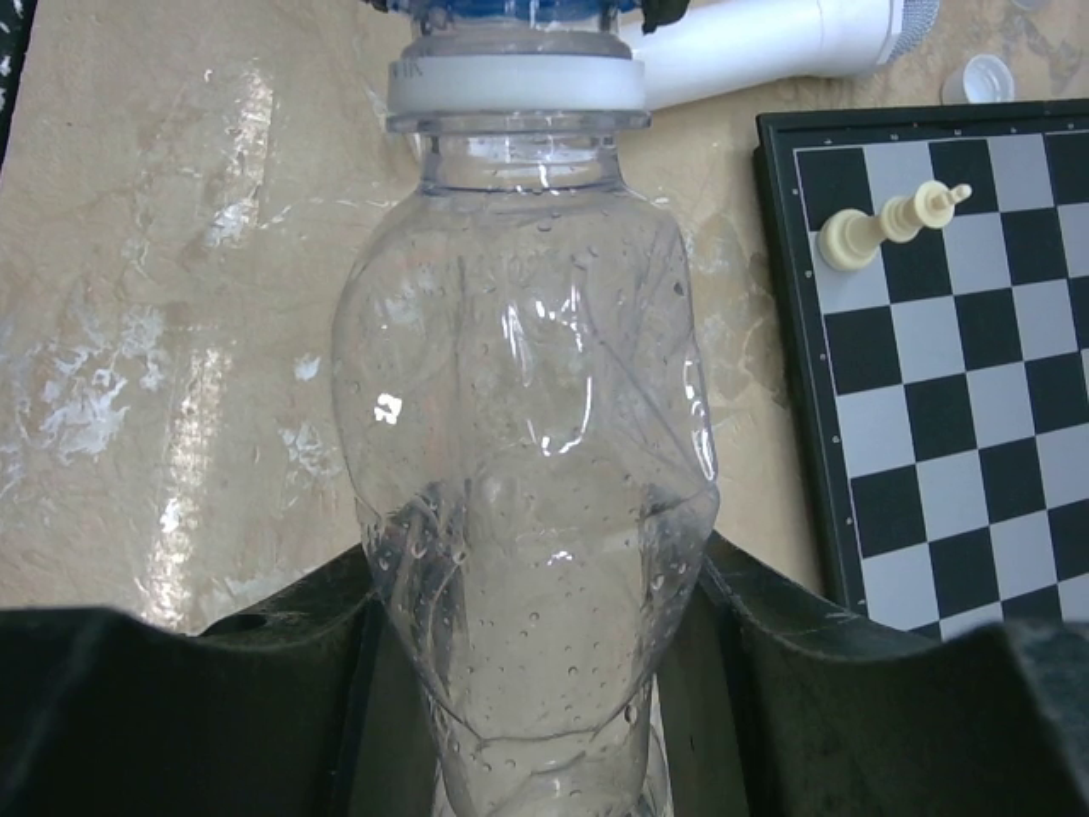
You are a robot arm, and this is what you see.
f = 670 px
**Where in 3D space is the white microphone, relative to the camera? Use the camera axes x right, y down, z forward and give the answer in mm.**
(69, -148, 261)

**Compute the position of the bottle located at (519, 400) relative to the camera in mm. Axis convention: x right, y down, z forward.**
(-4, -2, 73)

